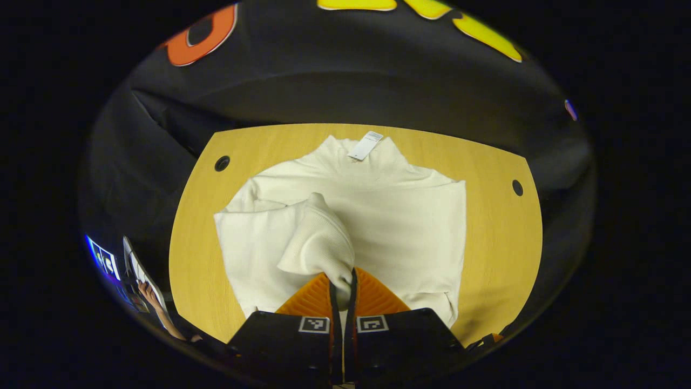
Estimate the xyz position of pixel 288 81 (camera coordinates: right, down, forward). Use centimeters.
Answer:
(-10.9, -26.2, 25.7)

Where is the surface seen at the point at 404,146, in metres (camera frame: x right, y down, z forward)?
(0.131, -0.126, 0.344)

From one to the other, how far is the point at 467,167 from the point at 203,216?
632 millimetres

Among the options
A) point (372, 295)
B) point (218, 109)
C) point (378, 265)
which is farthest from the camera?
point (218, 109)

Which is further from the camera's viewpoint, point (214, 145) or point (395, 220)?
point (214, 145)

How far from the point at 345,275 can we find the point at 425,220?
0.204 metres

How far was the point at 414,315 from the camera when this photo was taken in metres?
0.061

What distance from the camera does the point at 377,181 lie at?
30.2 cm

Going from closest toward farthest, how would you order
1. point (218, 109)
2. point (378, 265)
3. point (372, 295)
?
point (372, 295) < point (378, 265) < point (218, 109)

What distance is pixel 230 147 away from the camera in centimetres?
38.8

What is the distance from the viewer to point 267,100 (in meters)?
0.307

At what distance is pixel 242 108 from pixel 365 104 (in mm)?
308

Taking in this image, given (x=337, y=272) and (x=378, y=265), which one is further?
(x=378, y=265)

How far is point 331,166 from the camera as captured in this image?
316mm

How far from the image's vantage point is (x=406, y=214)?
0.896ft

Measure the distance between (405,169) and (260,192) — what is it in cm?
27.9

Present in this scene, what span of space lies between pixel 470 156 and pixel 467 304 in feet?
1.253

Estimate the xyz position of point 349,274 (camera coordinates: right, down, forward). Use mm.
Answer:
(4, 67, 121)

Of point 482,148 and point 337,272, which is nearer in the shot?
point 337,272

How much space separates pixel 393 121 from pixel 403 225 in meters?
0.264

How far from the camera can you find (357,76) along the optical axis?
0.240 meters

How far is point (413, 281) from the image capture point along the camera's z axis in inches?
8.71

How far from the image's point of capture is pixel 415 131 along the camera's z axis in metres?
0.363
